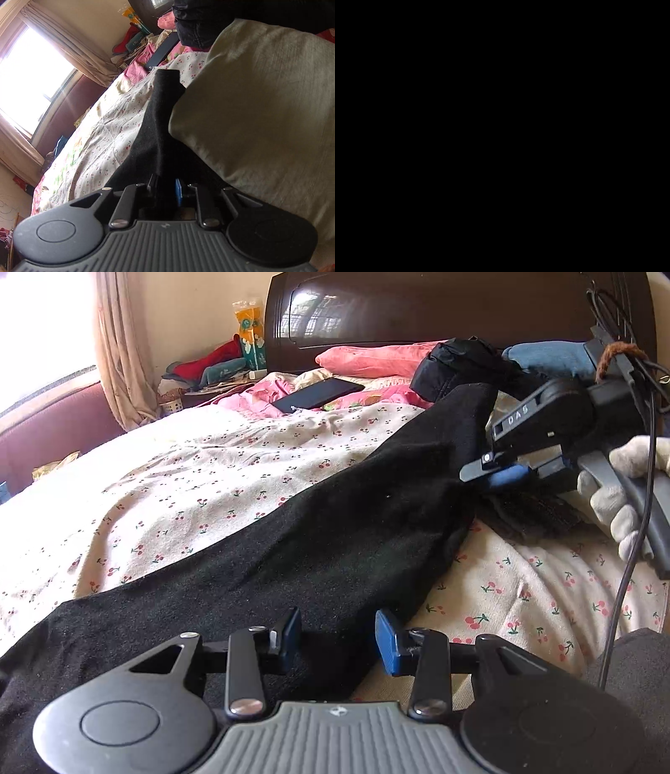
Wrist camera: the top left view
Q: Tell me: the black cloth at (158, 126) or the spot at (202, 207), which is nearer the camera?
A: The black cloth at (158, 126) and the spot at (202, 207) differ in depth, and the closer of them is the spot at (202, 207).
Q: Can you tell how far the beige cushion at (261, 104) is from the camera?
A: The beige cushion at (261, 104) sits 11 cm from the camera.
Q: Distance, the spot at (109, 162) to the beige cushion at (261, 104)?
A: The straight-line distance between the spot at (109, 162) and the beige cushion at (261, 104) is 33 cm.
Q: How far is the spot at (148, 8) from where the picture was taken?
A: In camera coordinates, the spot at (148, 8) has a depth of 87 cm.
